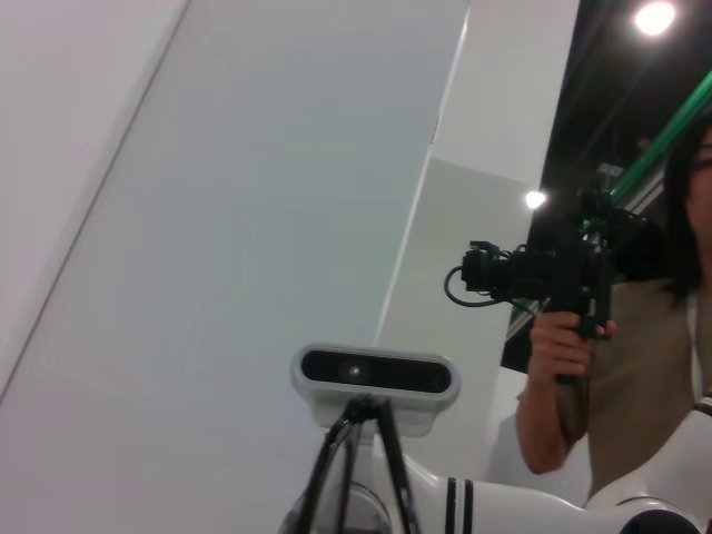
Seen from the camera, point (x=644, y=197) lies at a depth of 367 centimeters.
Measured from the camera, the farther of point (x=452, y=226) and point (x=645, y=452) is point (x=452, y=226).
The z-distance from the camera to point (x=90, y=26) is 76 centimeters.
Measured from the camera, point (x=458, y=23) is 100 centimeters away.
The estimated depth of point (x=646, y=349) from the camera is 93 centimeters.
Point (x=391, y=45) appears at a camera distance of 97 centimeters.
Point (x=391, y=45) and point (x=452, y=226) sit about 108 centimeters from each other.
